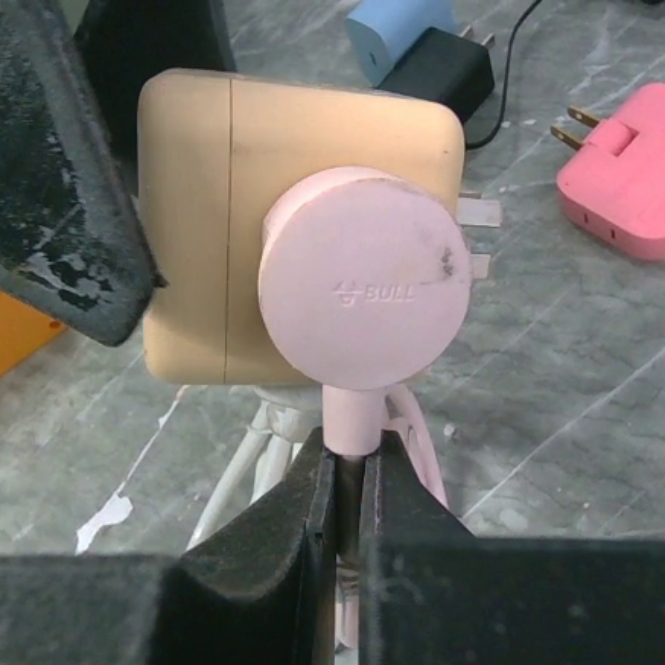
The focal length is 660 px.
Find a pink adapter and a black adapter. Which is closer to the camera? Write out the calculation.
Pink adapter: pixel (656, 171), depth ≈ 25.0 cm
Black adapter: pixel (440, 75), depth ≈ 28.6 cm
Compare the depths: 25.0 < 28.6
Closer to the camera: pink adapter
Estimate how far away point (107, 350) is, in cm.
31.4
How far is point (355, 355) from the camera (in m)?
0.105
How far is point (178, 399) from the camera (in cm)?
29.2
